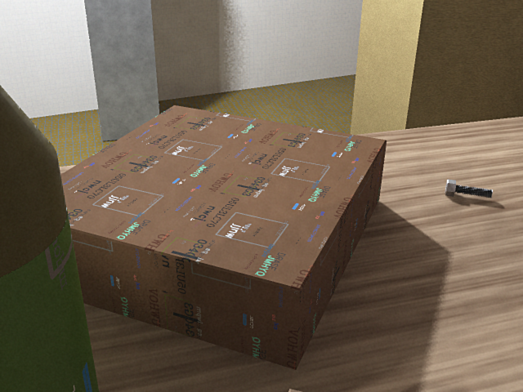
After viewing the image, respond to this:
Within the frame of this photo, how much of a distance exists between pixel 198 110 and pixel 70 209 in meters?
0.141

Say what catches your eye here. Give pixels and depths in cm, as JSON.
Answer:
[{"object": "box", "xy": [223, 226], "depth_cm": 25.5}]

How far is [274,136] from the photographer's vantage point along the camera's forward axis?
0.346 m

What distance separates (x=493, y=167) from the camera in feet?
1.345

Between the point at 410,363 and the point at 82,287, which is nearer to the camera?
the point at 410,363

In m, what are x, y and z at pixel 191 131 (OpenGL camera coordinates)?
(-0.043, 0.040, -0.353)

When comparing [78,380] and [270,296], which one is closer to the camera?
[78,380]

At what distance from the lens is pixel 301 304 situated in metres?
0.223

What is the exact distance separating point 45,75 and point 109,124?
402 mm

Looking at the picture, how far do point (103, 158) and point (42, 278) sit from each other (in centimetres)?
18.4

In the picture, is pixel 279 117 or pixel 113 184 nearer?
pixel 113 184

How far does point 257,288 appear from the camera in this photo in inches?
8.84

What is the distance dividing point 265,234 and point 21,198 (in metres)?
0.135

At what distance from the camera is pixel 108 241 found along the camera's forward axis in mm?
246

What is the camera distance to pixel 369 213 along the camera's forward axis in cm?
33.9

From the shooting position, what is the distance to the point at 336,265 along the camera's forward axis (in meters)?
0.273

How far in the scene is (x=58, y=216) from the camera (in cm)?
14.4

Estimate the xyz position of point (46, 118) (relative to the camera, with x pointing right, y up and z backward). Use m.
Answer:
(-0.845, 0.304, -2.247)
